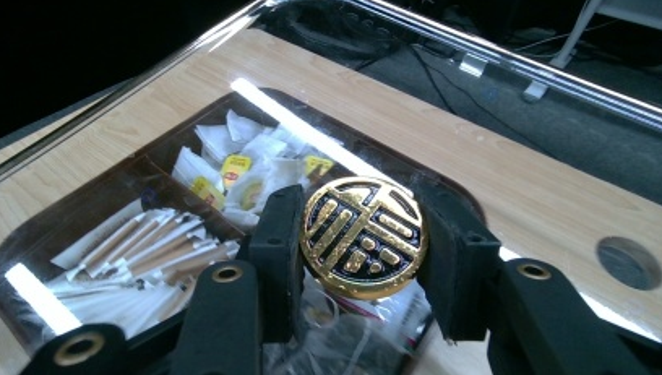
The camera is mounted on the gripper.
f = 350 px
Tell me the distance between point [275, 127] and the single round knob at [362, 237]. -> 0.254 m
Say the depth of the single round knob at [362, 237]. -> 0.089 m
How far back is point [654, 51] relative to point [234, 78], as seen by the camera? -> 1.220 m
What's the 3D distance point [234, 78] to point [218, 252]? -> 0.284 m
By how much does the camera's distance to point [541, 221] exceed its distance to point [518, 320]? -> 0.262 m
Depth reading at point [275, 127]? -> 0.326 m
